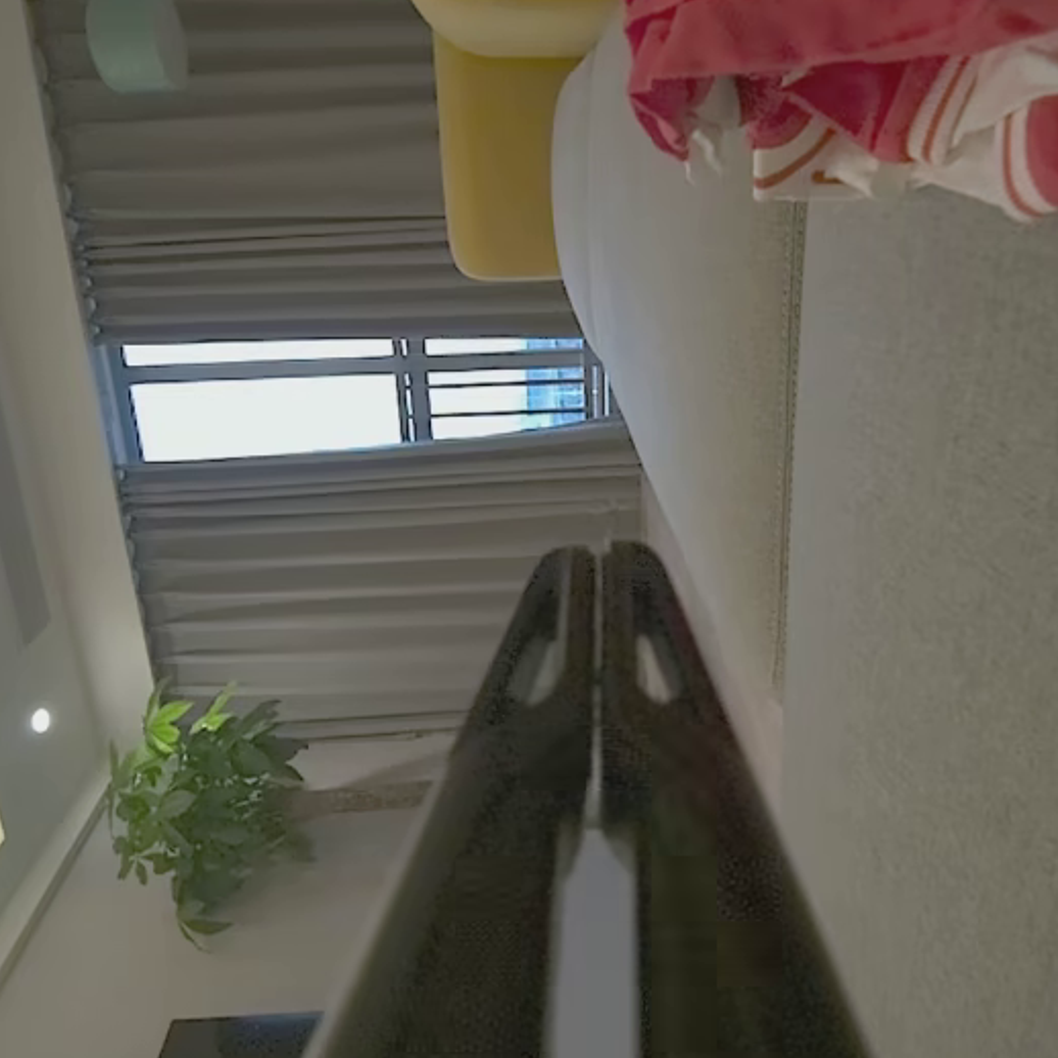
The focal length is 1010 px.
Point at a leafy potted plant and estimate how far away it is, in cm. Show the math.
Position in the image: (201, 789)
Edge pixels: (202, 711), (215, 931)
Span in the image = √((215 − 202)² + (931 − 711)²) = 220 px
True span ≈ 73.2 cm
Distance = focal length × true span ÷ span in the image = 1010 × 73.2 ÷ 220 = 336.1 cm
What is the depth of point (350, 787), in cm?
368.5
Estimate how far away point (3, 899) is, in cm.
337.9
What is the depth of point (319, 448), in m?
3.91
